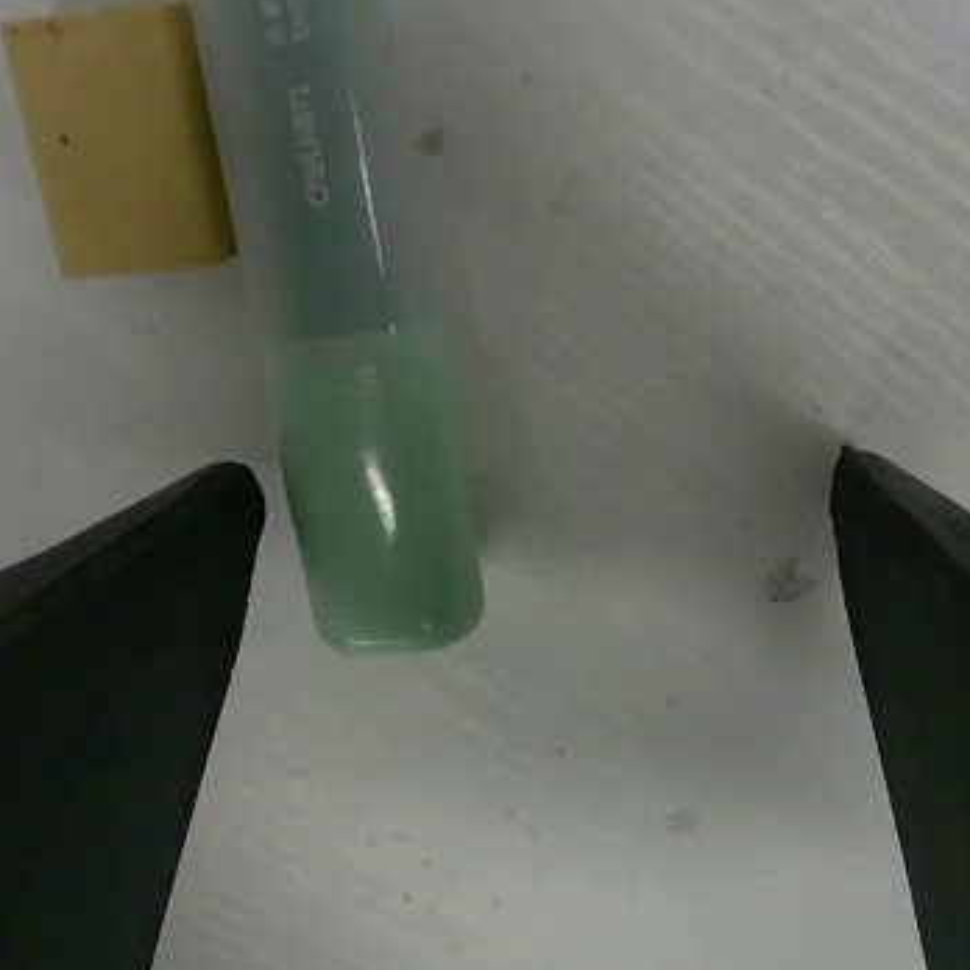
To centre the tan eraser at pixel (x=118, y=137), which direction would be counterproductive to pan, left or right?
right

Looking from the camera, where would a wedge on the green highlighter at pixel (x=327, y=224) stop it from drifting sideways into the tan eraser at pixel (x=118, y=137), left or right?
left

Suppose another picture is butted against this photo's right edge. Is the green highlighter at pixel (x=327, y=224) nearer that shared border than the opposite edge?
no

